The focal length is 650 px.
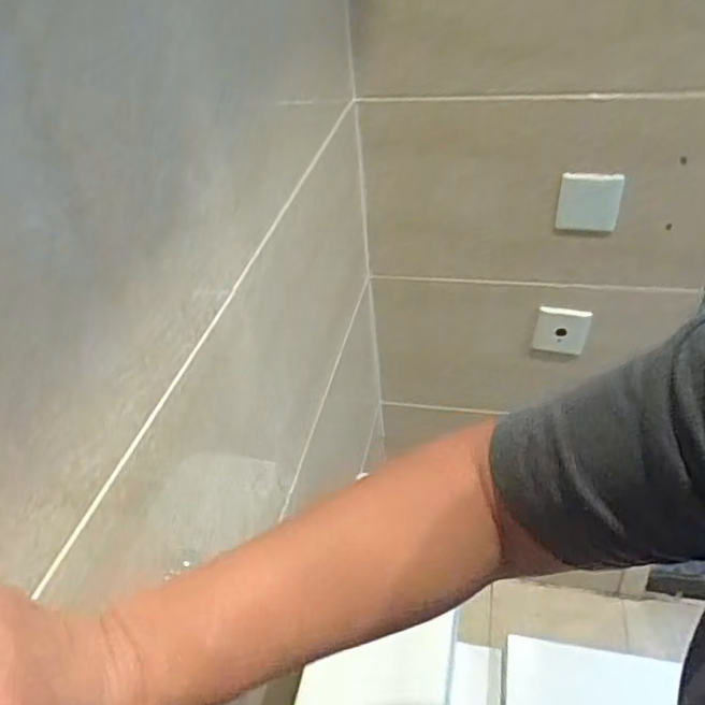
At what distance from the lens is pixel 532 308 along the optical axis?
3.536 ft

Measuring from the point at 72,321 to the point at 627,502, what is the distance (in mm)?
301

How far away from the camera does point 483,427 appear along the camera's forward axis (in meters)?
0.390

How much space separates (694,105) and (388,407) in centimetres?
72.2

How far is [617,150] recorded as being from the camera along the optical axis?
2.906 ft

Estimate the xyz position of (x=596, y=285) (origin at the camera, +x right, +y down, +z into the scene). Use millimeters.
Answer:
(384, -105, 1015)

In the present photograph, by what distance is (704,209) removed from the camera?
919 mm

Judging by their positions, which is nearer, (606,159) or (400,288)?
(606,159)

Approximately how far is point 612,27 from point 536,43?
96 mm

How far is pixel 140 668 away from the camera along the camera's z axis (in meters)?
0.274

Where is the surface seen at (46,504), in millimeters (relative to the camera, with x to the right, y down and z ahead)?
(-161, 80, 341)

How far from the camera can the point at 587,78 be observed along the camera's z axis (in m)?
0.836

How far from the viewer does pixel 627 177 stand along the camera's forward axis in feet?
2.974

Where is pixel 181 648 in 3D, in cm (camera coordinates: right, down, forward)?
(-7.6, 13.1, 28.6)

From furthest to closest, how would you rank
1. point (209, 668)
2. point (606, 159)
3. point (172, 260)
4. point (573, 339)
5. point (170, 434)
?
point (573, 339) > point (606, 159) > point (170, 434) > point (172, 260) > point (209, 668)

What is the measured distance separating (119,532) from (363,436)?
0.577 metres

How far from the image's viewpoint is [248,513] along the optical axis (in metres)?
0.912

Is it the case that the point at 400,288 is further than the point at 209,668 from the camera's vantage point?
Yes

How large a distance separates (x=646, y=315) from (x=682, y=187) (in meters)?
0.214

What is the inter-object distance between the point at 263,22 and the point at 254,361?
0.390 m

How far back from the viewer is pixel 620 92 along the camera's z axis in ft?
2.759

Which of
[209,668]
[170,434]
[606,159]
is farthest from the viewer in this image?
[606,159]

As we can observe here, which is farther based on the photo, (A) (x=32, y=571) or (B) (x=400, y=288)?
(B) (x=400, y=288)
